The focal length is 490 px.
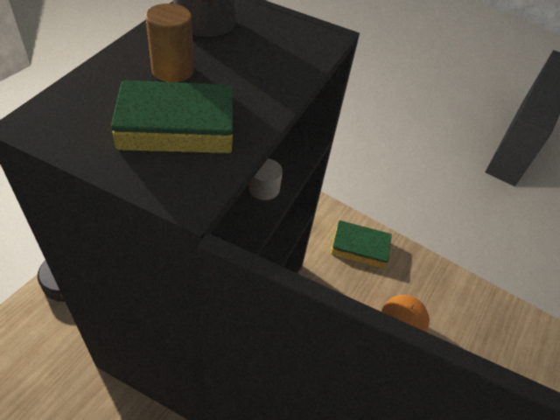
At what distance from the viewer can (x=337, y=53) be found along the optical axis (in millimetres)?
519

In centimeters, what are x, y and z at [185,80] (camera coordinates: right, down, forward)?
(-8.9, -12.2, 46.2)

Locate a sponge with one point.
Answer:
[361, 244]

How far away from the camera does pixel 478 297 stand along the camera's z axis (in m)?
0.91

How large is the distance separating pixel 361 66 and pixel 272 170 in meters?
2.25

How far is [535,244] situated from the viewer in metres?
1.96

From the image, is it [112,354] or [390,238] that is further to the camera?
[390,238]

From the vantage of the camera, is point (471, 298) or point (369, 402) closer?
point (369, 402)

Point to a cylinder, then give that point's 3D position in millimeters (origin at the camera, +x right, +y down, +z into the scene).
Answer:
(170, 42), at (-96, -146, 425)

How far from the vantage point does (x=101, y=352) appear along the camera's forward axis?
0.68m

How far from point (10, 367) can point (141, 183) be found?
21.24 inches

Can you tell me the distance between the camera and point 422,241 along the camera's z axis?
1913 mm

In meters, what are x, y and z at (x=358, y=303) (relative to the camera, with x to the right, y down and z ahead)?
(0.052, 0.062, 0.326)

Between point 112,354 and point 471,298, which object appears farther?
point 471,298

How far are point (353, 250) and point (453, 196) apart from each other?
133.0cm

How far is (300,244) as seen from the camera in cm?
85.0

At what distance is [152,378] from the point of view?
25.68 inches

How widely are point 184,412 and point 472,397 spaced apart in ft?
1.60

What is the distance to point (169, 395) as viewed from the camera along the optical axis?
674 millimetres
